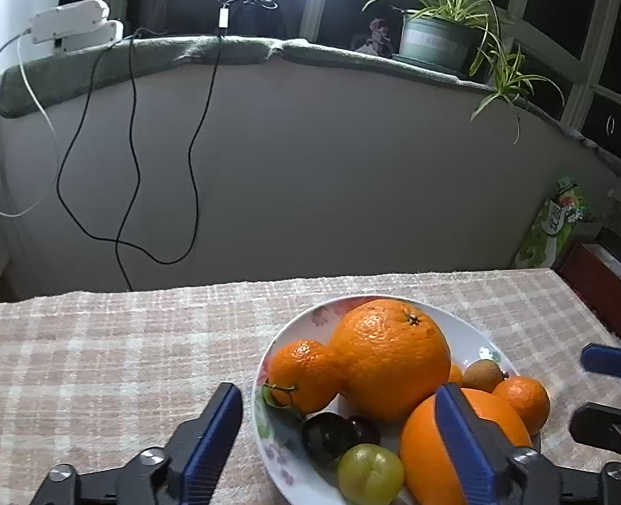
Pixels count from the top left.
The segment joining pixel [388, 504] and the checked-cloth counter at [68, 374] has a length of 21.7 centimetres.
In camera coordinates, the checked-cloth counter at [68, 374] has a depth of 18.2 centimetres.
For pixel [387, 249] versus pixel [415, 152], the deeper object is pixel [387, 249].
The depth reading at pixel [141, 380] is 19.3 centimetres.
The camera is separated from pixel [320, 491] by 13.3 centimetres.
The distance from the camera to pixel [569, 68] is 127.3 centimetres.
